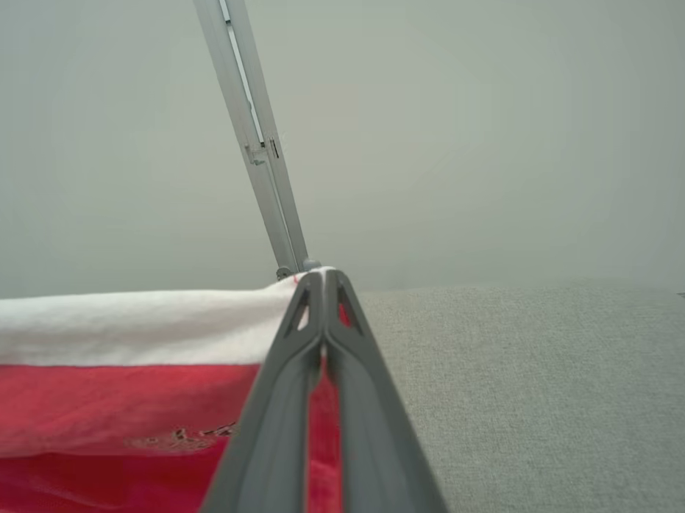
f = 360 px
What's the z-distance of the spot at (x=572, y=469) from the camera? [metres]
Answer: Roughly 0.249 m.
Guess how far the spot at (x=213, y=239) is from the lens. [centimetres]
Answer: Roughly 77.0 cm.
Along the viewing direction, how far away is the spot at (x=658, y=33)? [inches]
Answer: Roughly 21.6 in.
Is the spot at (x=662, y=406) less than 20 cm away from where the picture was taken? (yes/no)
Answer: No.
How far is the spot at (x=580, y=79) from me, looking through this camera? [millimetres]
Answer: Roughly 586 mm.
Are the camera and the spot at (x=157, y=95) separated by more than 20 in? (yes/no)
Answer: Yes.
